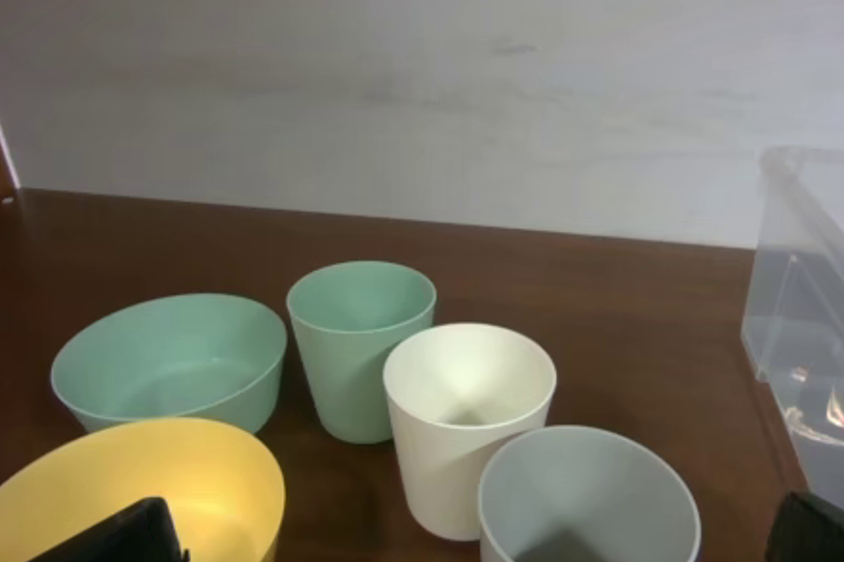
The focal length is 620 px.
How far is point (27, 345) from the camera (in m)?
0.421
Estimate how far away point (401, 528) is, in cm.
30.3
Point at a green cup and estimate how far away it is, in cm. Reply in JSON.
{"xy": [359, 305], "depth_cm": 37.2}
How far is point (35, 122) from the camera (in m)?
0.628
